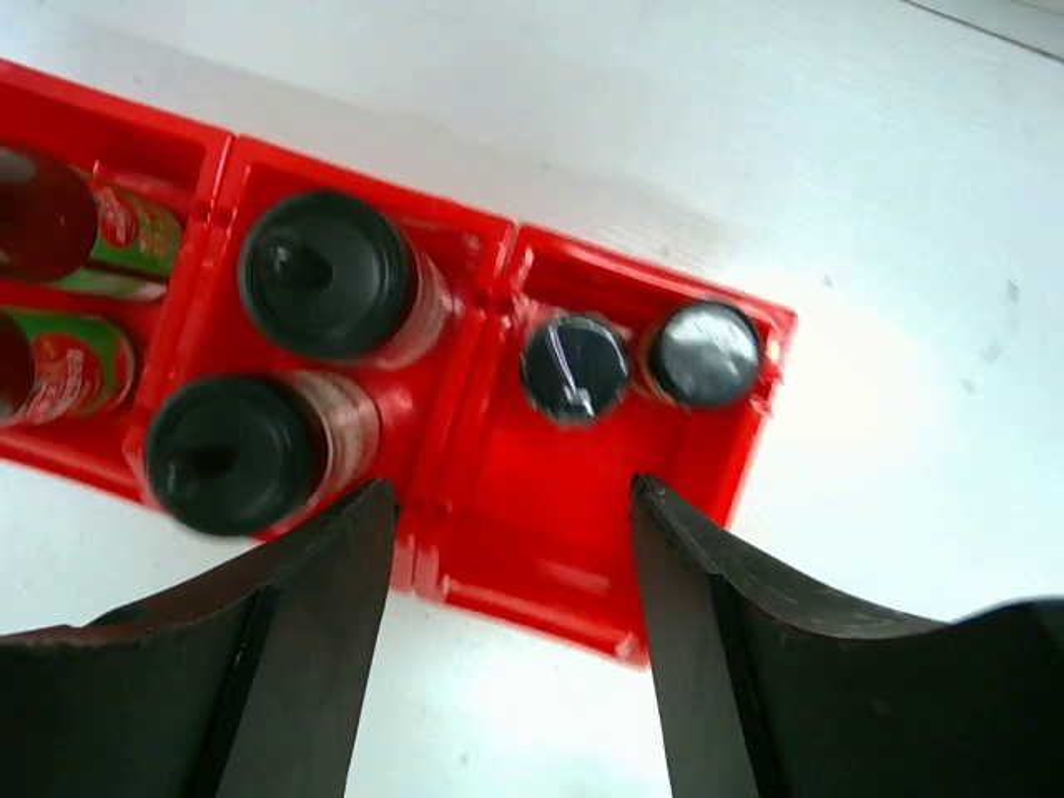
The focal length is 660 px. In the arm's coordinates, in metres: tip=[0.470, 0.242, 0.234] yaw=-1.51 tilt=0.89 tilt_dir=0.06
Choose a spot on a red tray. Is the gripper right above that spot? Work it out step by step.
Red tray: at (516, 499)
Going straight down, the gripper lands at: (529, 447)
Gap right in the picture ≈ -0.007 m
Gap up in the picture ≈ -0.027 m
Picture right, in the arm's axes = (cos(yaw), sin(yaw)) = (cos(-1.51), sin(-1.51)) = (0.061, -0.998)
Picture up, in the arm's axes = (-sin(yaw), cos(yaw)) = (0.998, 0.061)
Move = gap right × picture right + gap up × picture up = -0.007 × (0.061, -0.998) + (-0.027) × (0.998, 0.061) = (-0.027, 0.005) m
Goal = tip + move = (0.470, 0.242) + (-0.027, 0.005) = (0.443, 0.247) m
Distance to move = √((-0.027)² + 0.005²) = 0.027 m
Lined up (within 0.02 m)? 0.027 ≥ 0.02, so no
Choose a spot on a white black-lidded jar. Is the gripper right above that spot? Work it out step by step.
White black-lidded jar: at (700, 358)
Going straight down, the gripper lands at: (529, 447)
Gap right in the picture ≈ 0.065 m
Gap up in the picture ≈ 0.037 m
Picture right, in the arm's axes = (cos(yaw), sin(yaw)) = (cos(-1.51), sin(-1.51)) = (0.061, -0.998)
Picture up, in the arm's axes = (-sin(yaw), cos(yaw)) = (0.998, 0.061)
Move = gap right × picture right + gap up × picture up = 0.065 × (0.061, -0.998) + 0.037 × (0.998, 0.061) = (0.041, -0.063) m
Goal = tip + move = (0.470, 0.242) + (0.041, -0.063) = (0.511, 0.179) m
Distance to move = √(0.041² + (-0.063)²) = 0.075 m
Lined up (within 0.02 m)? 0.075 ≥ 0.02, so no
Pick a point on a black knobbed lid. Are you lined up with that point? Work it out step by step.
Black knobbed lid: at (326, 266)
Going straight down, the gripper lands at: (529, 447)
Gap right in the picture ≈ -0.069 m
Gap up in the picture ≈ 0.071 m
Picture right, in the arm's axes = (cos(yaw), sin(yaw)) = (cos(-1.51), sin(-1.51)) = (0.061, -0.998)
Picture up, in the arm's axes = (-sin(yaw), cos(yaw)) = (0.998, 0.061)
Move = gap right × picture right + gap up × picture up = -0.069 × (0.061, -0.998) + 0.071 × (0.998, 0.061) = (0.067, 0.073) m
Goal = tip + move = (0.470, 0.242) + (0.067, 0.073) = (0.537, 0.315) m
Distance to move = √(0.067² + 0.073²) = 0.099 m
Lined up (within 0.02 m)? 0.099 ≥ 0.02, so no
